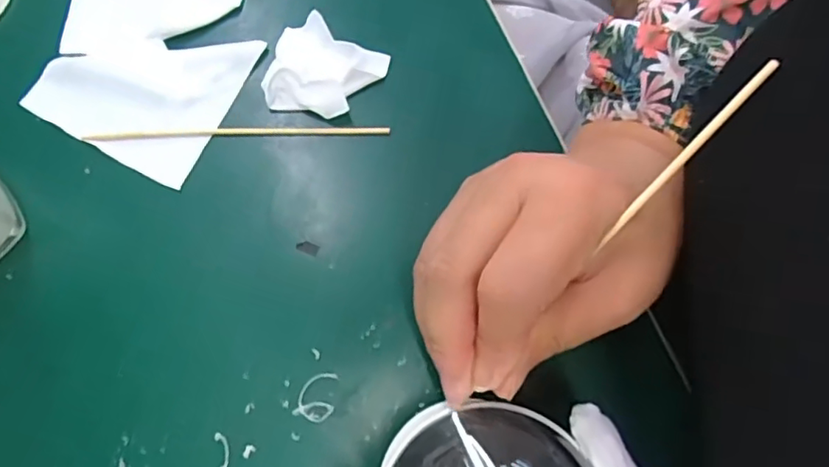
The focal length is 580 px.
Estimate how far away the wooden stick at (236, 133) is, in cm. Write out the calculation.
Opposite edges: (83, 137), (391, 130)
Real span ≈ 14.8 cm
Apparent span = √((391 - 83)² + (137 - 130)²) = 308 px
Distance from the camera = focal length · real span / apparent span = 580 · 14.8 / 308 = 27.9 cm
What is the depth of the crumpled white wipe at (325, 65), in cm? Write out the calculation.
Opposite edges: (285, 28), (374, 84)
Real span ≈ 5.1 cm
Apparent span = √((374 - 285)² + (84 - 28)²) = 105 px
Distance from the camera = focal length · real span / apparent span = 580 · 5.1 / 105 = 28.2 cm
